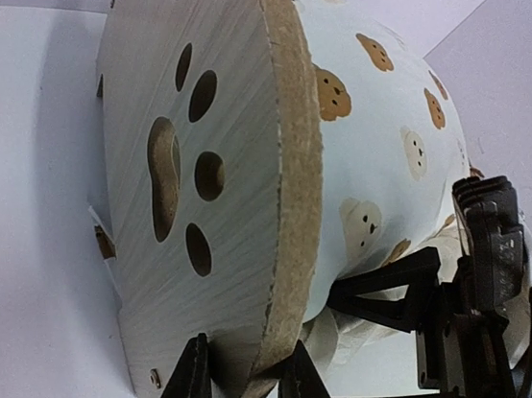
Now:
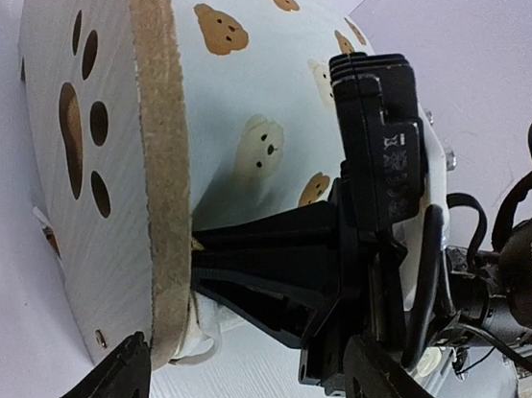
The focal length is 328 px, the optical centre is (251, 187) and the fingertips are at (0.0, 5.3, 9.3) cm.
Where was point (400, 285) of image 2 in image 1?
[505, 349]
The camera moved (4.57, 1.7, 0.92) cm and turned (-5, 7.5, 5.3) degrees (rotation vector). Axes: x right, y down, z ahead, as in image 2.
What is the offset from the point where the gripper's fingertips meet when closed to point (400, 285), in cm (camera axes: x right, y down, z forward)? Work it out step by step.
Same point in image 1: (505, 349)
Lens distortion: too large to triangulate
Depth by eye ≈ 11.8 cm
Right of the camera ≈ 6.0 cm
Down from the camera ≈ 3.9 cm
Offset = (right, down, depth) - fingertips = (6.0, 3.9, 11.8) - (0.0, 5.3, 9.3) = (6.0, -1.4, 2.5) cm
Between the fingers? no
